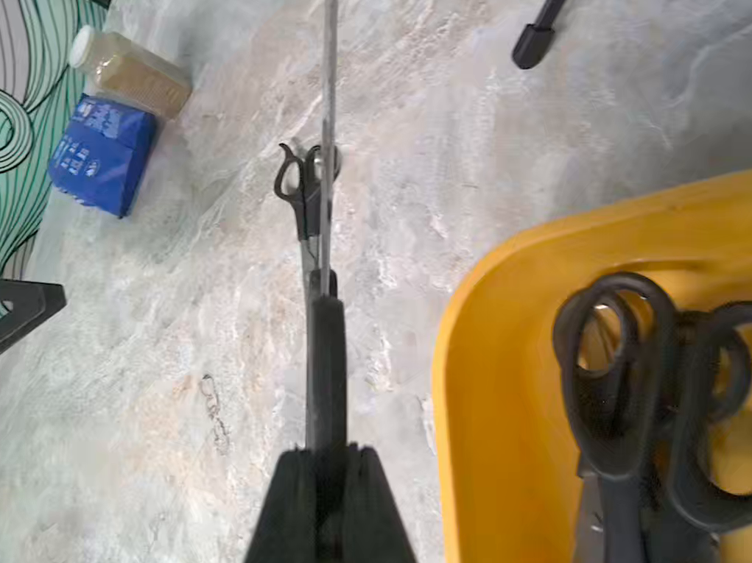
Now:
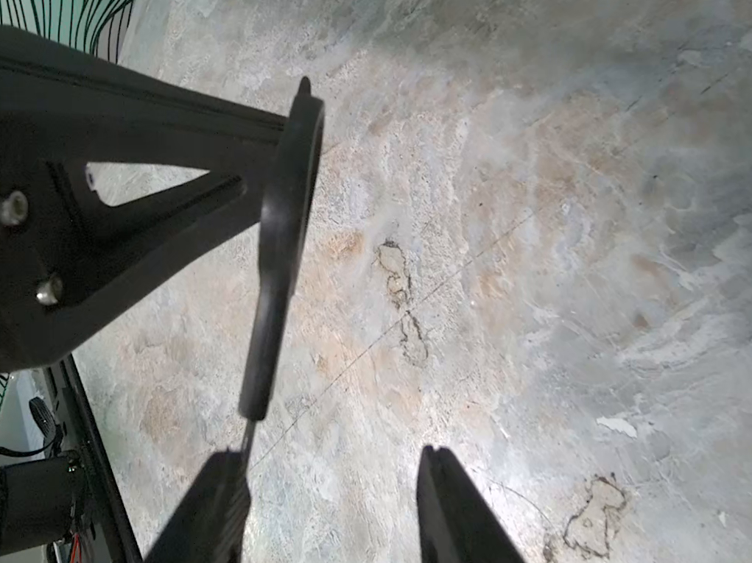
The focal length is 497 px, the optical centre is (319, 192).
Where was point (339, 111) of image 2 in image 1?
[175, 295]
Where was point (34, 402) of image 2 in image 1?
out of view
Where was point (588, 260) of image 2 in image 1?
[295, 354]
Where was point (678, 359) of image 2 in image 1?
hidden
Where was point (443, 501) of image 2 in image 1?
on the gripper
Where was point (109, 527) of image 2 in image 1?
out of view
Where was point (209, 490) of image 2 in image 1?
on the gripper
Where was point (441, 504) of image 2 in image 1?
on the gripper
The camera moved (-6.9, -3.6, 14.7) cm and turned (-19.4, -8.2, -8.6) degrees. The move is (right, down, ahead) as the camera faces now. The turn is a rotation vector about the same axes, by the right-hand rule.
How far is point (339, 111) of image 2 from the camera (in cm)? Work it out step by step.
Match in image 1: (175, 295)
Lens distortion: small
Without the rotation = (175, 295) rotated by (19.4, 8.2, 8.6) degrees = (250, 108)
Disparity in x = 250 - 339 = -89 px
Pixels from centre = 250 - 319 = -69 px
Depth = (focal length · move right - pixels from centre · move ahead) / disparity = (497 · (-6.9) - (-69) · 14.7) / (-89) = (-3429.3 - (-1014.3)) / (-89) = -2415 / (-89) = 27.1 cm
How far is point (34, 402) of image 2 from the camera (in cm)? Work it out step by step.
Match in image 1: out of view, so can't triangulate
Depth ≈ 50.8 cm
